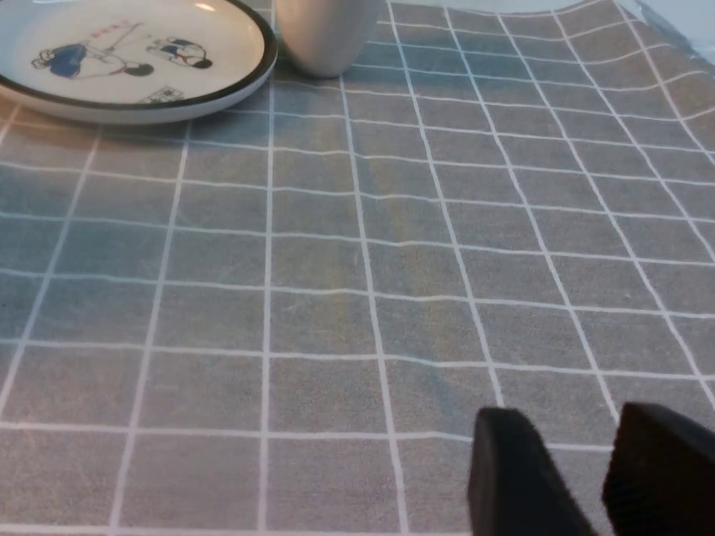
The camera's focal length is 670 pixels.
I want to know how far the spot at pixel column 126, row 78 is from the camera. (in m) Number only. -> 0.412
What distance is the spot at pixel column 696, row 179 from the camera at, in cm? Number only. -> 43.4
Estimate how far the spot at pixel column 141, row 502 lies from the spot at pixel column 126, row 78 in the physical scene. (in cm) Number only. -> 27.9
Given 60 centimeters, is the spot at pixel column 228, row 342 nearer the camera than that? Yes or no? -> Yes.
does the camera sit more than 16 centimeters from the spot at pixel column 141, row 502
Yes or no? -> Yes.
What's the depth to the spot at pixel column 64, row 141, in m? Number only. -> 0.370
